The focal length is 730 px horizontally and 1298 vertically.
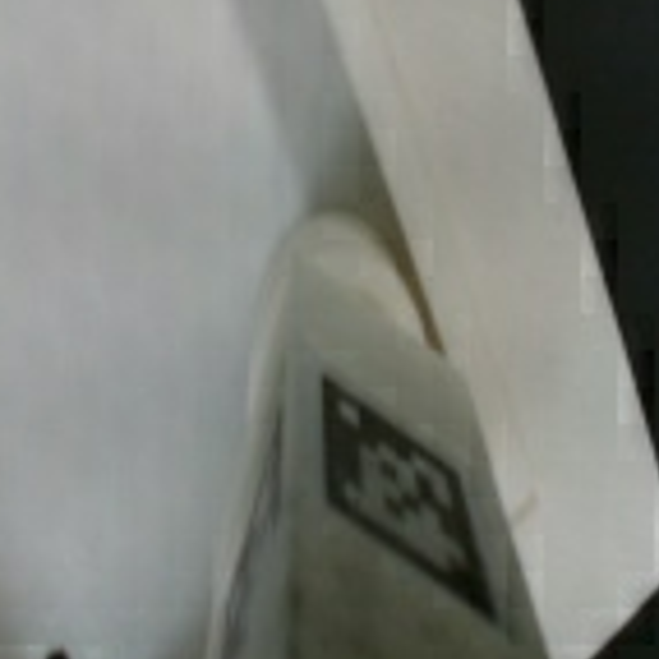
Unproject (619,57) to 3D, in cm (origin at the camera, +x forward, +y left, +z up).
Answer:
(14.8, -5.9, 3.1)

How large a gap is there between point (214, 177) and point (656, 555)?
0.306ft

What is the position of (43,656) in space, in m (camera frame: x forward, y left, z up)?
(0.158, 0.062, -0.040)

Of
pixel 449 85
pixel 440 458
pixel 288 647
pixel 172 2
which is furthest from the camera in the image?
pixel 172 2

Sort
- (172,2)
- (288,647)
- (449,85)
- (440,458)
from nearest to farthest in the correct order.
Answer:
(288,647) → (440,458) → (449,85) → (172,2)

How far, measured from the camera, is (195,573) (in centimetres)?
15.6

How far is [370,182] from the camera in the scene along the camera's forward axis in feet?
0.481

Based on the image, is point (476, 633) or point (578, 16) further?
point (578, 16)

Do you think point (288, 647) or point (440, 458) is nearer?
point (288, 647)

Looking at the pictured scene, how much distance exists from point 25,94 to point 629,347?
0.416 feet

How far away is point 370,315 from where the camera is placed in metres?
0.114

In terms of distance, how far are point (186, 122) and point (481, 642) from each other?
0.307 ft

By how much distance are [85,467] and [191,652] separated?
32 mm

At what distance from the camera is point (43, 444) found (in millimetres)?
152

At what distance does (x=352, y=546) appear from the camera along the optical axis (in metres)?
0.071

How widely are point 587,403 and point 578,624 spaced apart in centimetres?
2.4

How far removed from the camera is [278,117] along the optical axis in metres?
0.145

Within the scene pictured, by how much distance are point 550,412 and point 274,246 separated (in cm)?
5.7

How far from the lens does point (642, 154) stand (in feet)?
0.493

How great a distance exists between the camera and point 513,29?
0.392 ft

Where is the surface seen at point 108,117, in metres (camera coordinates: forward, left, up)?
(0.144, 0.044, 0.024)

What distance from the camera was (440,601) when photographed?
73mm

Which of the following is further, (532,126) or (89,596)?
(89,596)
